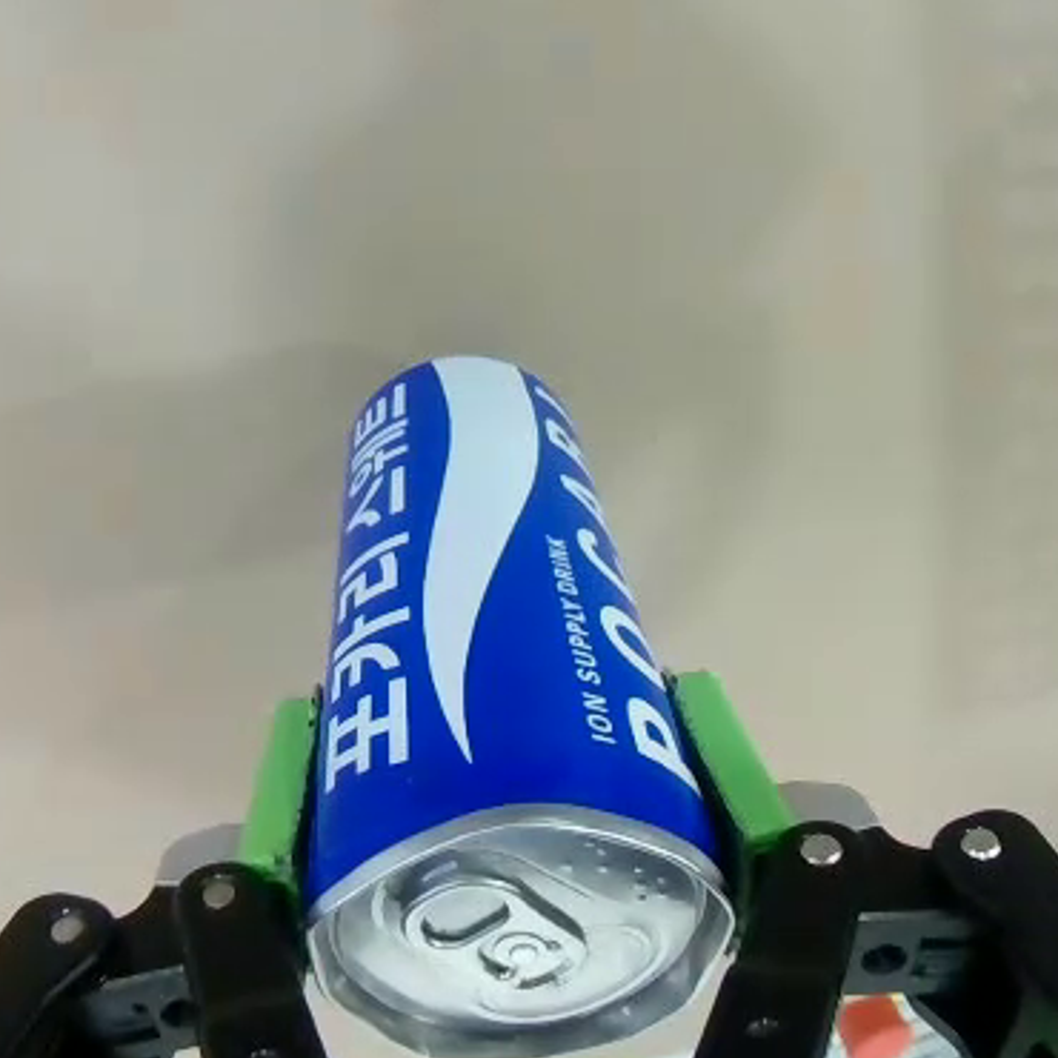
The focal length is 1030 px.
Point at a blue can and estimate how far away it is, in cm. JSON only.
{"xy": [518, 899], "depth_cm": 10.6}
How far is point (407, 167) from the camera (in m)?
0.227
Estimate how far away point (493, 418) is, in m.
0.180
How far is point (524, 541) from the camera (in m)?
0.145
